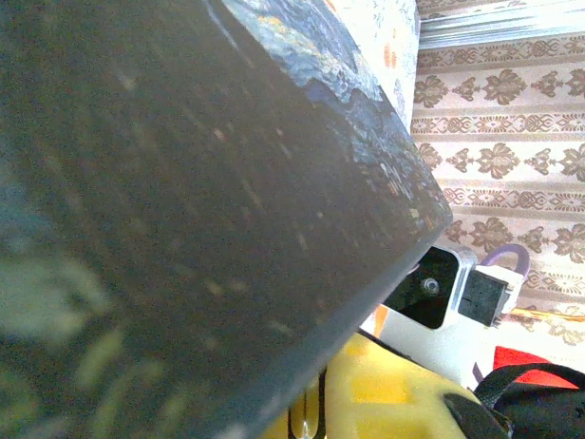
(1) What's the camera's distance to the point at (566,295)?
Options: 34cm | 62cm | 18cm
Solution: 62cm
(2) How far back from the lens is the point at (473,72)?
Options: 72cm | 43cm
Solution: 72cm
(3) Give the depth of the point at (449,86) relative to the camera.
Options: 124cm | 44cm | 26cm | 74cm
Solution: 74cm
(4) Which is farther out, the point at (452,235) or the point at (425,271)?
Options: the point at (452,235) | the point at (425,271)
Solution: the point at (452,235)
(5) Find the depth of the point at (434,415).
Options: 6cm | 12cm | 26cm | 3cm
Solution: 6cm
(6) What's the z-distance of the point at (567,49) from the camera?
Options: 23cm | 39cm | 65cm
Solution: 65cm
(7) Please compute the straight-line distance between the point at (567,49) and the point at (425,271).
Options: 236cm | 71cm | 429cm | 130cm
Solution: 71cm
